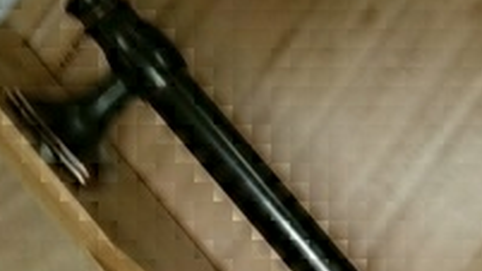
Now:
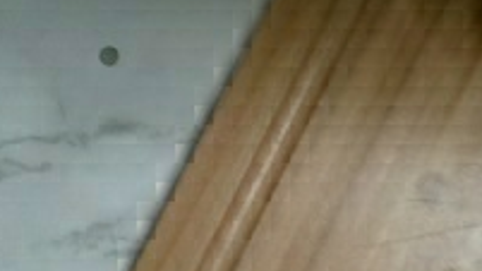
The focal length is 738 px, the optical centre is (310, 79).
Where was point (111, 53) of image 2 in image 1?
out of view
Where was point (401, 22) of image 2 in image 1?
out of view
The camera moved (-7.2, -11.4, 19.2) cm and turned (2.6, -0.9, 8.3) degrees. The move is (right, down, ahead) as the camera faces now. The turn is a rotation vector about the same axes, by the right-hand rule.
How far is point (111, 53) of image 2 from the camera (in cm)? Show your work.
In image 1: out of view, so can't triangulate
Estimated depth ~ 23.4 cm
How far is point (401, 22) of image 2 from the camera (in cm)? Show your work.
In image 1: out of view, so can't triangulate
Estimated depth ~ 21.2 cm
